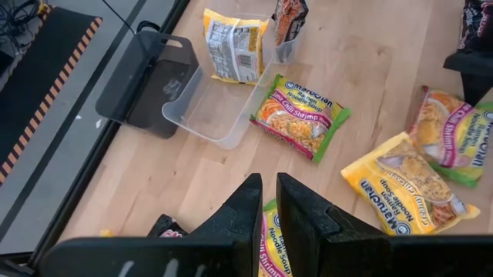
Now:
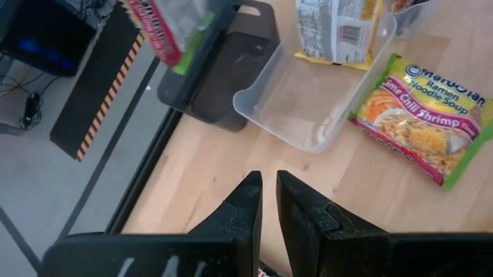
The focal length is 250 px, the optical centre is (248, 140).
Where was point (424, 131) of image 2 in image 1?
[298, 124]
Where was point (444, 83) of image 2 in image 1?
[308, 92]
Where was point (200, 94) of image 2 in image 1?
[135, 110]
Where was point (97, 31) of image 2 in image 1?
[14, 59]
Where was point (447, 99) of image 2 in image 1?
[310, 103]
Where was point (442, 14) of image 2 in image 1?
[307, 49]
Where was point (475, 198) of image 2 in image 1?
[333, 166]
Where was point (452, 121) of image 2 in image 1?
[313, 117]
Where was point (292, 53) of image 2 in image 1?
[209, 75]
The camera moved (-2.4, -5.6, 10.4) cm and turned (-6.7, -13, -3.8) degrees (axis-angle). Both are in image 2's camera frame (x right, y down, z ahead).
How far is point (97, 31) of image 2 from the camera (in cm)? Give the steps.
Same point in image 1: (14, 59)
Lens distortion: small
Corrected for the turn = (14, 59) rotated by (6.7, 13, 3.8) degrees = (101, 29)
Shift in x = 101 - 97 = 4 px, too small to triangulate
Estimated depth: about 202.1 cm
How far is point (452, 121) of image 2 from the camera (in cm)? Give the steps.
Same point in image 1: (313, 117)
Lens distortion: small
Corrected for the turn = (313, 117) rotated by (6.7, 13, 3.8) degrees = (383, 90)
Shift in x = 383 - 452 = -69 px
Pixels from centre = 383 - 248 = 135 px
Depth = (focal length * move right - pixels from centre * move ahead) / shift = (250 * (-2.4) - 135 * 10.4) / (-69) = (-600 - 1404) / (-69) = -2004 / (-69) = 29.0 cm
